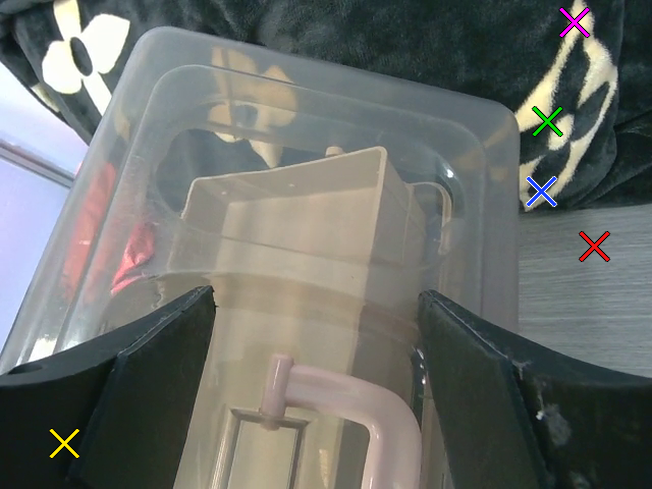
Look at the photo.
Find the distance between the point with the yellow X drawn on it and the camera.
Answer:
6.4 cm
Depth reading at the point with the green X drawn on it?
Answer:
27.3 cm
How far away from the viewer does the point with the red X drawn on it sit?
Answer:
33.0 cm
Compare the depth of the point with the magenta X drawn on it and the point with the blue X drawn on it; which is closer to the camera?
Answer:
the point with the magenta X drawn on it
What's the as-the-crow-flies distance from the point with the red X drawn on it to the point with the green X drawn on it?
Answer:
12.5 cm
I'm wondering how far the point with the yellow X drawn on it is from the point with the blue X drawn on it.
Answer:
33.9 cm
